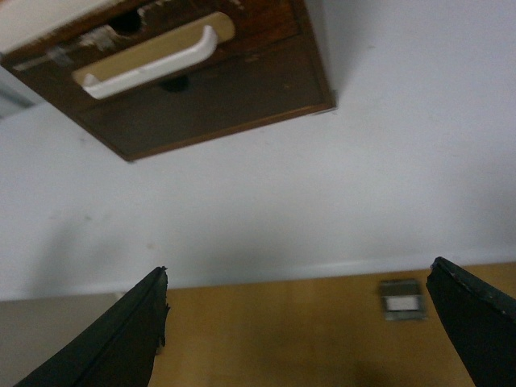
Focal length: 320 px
Distance from the claw tips to the handle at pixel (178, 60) is estimated at 27.8 centimeters.
